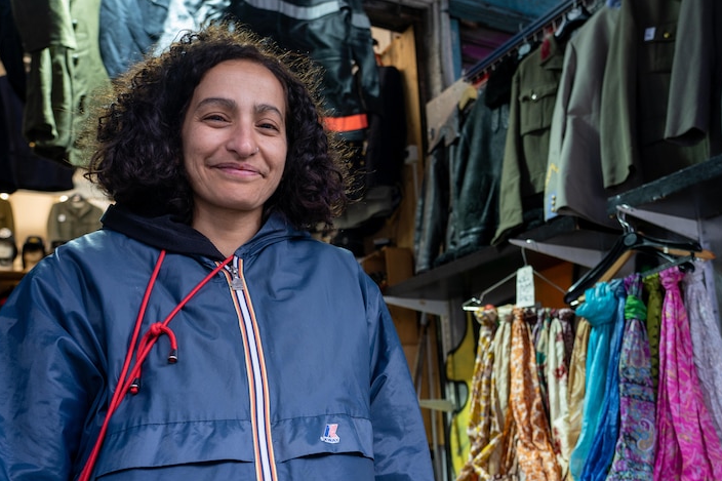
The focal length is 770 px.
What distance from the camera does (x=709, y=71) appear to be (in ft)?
8.97

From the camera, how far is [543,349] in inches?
128

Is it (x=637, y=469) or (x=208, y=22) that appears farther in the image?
(x=208, y=22)

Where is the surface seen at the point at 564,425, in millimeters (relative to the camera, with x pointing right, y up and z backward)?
(785, -712, -2941)

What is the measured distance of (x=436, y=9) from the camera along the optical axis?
5262 mm

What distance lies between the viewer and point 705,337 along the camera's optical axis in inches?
95.2

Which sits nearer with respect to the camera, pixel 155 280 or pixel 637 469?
pixel 155 280

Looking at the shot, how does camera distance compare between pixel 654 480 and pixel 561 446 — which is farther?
pixel 561 446

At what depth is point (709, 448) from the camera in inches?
89.5

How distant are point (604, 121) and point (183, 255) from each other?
2.23 m

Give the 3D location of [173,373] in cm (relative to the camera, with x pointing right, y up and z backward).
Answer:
(-30, -21, -121)

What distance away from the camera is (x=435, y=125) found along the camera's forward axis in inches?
188

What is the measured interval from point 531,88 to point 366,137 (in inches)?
44.8

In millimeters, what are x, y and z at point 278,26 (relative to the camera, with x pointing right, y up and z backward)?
(-424, 1098, -3958)

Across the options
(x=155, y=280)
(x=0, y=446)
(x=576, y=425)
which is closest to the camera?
(x=0, y=446)

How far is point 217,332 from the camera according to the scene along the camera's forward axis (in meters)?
1.27

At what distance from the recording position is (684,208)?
2.77 meters

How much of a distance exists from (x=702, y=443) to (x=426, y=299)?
240 centimetres

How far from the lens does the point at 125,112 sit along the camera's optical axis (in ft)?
5.04

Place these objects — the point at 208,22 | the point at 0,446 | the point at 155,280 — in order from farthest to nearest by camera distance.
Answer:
1. the point at 208,22
2. the point at 155,280
3. the point at 0,446

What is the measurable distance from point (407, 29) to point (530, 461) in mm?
3324

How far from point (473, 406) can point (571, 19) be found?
1.81m

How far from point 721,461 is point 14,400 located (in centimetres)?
196
